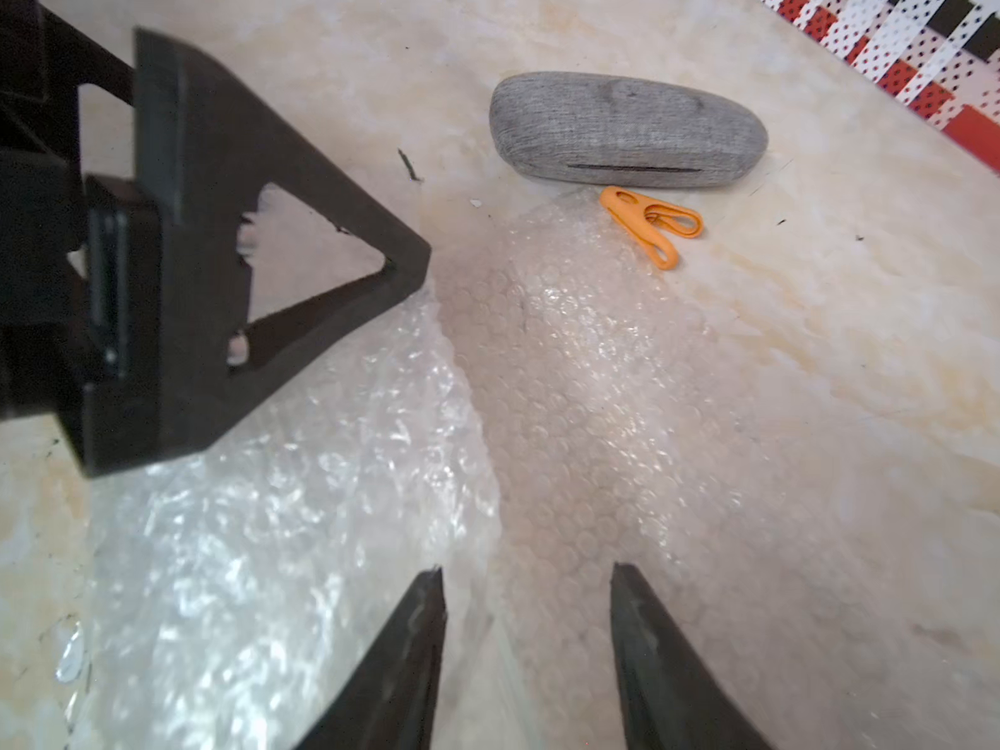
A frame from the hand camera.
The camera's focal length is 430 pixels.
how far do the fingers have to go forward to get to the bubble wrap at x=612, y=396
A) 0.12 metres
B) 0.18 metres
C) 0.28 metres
A)
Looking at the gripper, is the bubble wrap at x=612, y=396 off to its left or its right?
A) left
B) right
B)
